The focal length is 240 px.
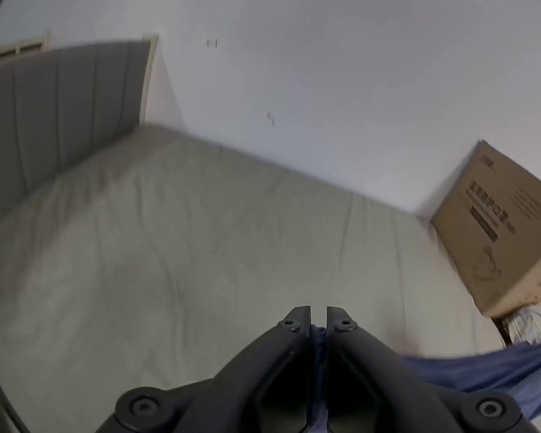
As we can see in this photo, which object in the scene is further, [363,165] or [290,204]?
[363,165]

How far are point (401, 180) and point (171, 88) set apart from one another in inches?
43.95

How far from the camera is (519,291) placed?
48.5 centimetres

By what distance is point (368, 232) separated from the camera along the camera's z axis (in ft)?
2.616

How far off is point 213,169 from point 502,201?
3.607 feet

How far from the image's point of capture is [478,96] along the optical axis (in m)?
0.674

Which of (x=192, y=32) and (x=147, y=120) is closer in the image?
(x=192, y=32)

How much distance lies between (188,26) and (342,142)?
820 mm

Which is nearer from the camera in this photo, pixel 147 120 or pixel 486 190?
pixel 486 190

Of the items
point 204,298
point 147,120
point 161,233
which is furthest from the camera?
point 147,120

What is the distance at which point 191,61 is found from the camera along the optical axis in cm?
84.0

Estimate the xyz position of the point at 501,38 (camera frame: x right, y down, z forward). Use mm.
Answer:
(927, -765, 487)

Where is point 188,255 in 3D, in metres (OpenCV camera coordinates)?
(-0.184, 0.087, 0.520)

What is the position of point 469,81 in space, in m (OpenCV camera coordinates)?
(0.799, -0.569, 0.654)

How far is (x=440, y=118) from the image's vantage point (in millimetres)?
783

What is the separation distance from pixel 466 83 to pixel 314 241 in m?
0.917

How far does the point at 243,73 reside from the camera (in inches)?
33.23

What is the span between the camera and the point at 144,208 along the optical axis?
0.586 meters

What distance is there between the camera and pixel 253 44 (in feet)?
2.533

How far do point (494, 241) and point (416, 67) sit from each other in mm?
750

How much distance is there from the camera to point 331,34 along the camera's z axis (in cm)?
70.1

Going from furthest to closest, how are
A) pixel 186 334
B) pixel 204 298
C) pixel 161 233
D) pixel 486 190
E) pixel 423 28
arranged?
pixel 486 190, pixel 423 28, pixel 161 233, pixel 204 298, pixel 186 334

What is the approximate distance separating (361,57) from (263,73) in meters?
0.378
